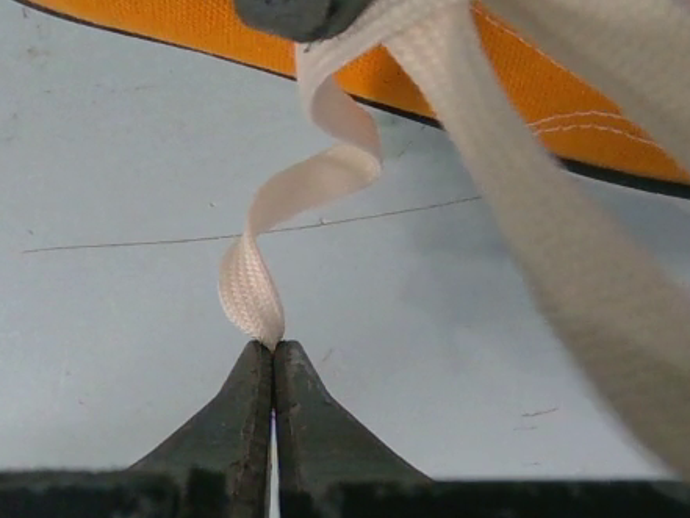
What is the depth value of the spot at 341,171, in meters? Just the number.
0.162
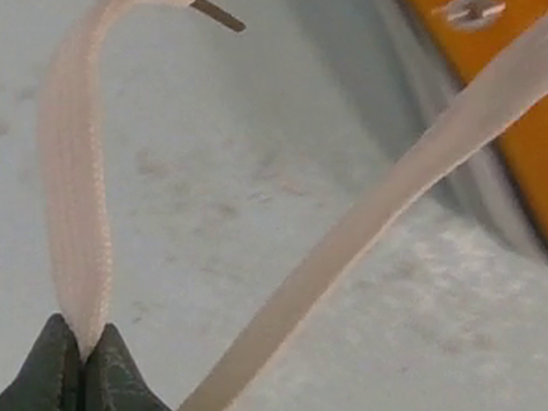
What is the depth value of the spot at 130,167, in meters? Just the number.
0.188
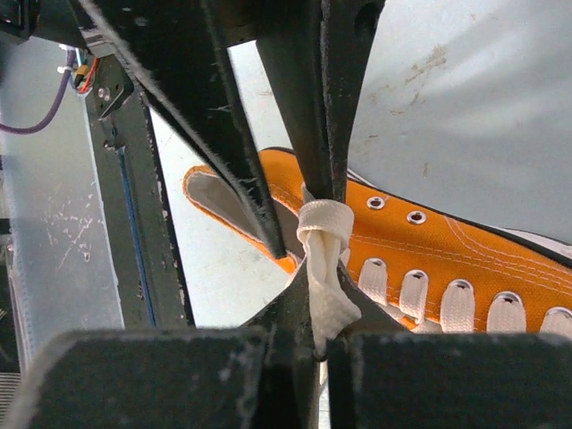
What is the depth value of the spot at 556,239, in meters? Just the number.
0.154
